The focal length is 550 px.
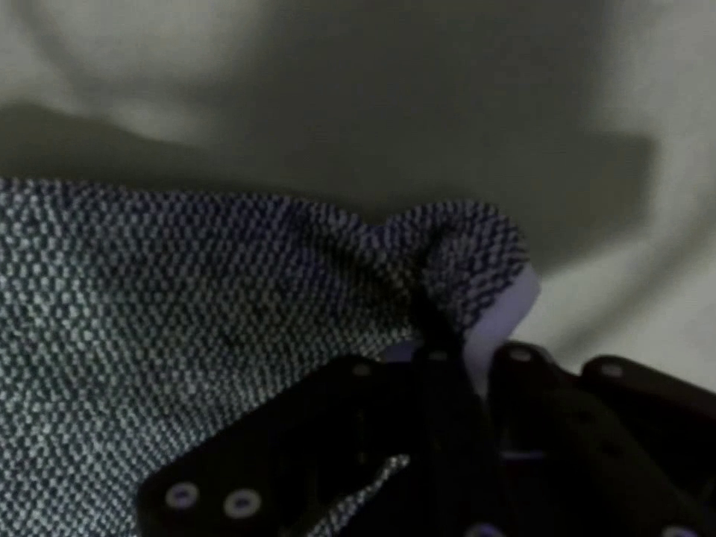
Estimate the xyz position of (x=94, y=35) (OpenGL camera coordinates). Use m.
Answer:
(-0.078, 0.069, -0.162)

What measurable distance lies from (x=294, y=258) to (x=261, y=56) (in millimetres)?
62

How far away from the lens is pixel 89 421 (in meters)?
0.167

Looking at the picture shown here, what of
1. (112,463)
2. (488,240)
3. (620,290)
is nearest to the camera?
(488,240)

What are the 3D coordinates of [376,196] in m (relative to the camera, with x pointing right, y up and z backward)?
(0.006, 0.024, -0.180)

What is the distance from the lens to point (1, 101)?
0.166m

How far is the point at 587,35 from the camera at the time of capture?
0.171 metres

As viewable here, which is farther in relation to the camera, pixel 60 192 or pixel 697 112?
pixel 697 112

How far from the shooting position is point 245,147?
174mm

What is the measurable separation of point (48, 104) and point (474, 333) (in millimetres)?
144

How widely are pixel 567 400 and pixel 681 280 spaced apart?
0.397 feet

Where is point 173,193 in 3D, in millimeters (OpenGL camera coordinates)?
(-54, 22, -161)

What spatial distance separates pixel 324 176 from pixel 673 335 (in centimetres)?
13.9

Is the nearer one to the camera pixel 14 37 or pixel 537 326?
pixel 14 37

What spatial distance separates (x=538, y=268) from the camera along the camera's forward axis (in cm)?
19.0

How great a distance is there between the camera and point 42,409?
16.4cm

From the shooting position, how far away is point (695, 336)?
0.661 ft

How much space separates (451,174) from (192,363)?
10.2 cm

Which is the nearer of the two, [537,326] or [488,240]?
[488,240]

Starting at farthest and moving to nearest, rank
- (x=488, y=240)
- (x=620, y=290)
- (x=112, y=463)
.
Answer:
(x=620, y=290) > (x=112, y=463) > (x=488, y=240)

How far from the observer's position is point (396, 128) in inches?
6.87

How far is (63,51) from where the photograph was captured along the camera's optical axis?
163 mm

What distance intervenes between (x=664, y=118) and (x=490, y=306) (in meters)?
0.095
